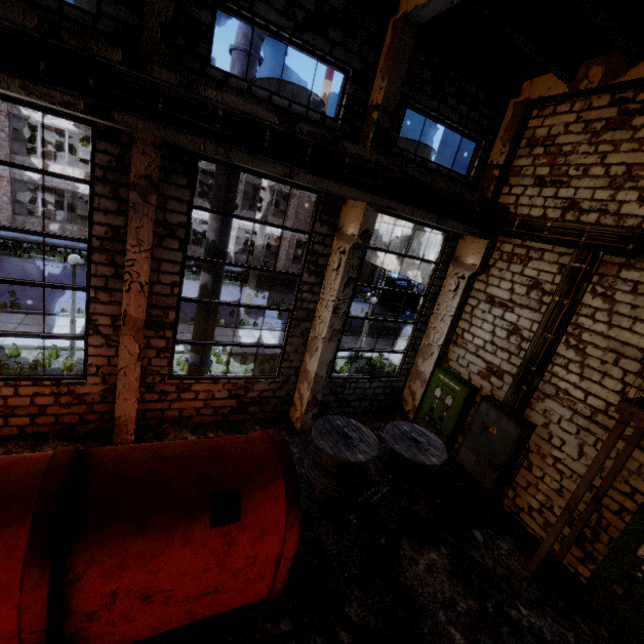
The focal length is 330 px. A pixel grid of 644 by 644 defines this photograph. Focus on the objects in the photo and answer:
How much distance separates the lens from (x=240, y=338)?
51.8 ft

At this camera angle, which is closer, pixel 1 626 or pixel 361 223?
pixel 1 626

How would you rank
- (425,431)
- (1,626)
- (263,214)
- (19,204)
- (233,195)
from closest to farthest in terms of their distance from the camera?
(1,626) < (233,195) < (425,431) < (263,214) < (19,204)

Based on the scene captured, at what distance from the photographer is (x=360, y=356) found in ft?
55.6

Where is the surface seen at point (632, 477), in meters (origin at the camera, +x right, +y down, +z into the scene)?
(6.22, 3.12, 6.64)

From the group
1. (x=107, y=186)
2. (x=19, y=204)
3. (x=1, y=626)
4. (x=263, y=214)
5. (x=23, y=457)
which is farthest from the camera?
(x=19, y=204)

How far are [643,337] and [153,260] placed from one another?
10.1 m

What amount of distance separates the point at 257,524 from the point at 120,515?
5.85 ft

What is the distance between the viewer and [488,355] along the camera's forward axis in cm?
953

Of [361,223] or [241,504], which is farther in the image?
[361,223]

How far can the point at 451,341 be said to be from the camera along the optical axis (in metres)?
10.7

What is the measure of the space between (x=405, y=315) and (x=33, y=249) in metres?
27.8

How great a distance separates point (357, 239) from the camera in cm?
755

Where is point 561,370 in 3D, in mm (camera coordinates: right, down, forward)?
(5706, 1166, 7880)

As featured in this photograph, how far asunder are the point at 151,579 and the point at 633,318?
9.56 m

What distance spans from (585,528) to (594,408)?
2.64 metres

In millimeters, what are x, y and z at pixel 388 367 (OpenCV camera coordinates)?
(3333, 2322, 16682)

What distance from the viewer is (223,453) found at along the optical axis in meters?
5.07

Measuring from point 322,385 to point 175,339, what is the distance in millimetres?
3922

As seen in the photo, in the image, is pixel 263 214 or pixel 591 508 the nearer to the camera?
pixel 591 508

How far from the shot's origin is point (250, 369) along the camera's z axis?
1283 cm

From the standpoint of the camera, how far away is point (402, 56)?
22.7ft

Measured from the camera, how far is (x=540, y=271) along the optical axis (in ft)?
27.7
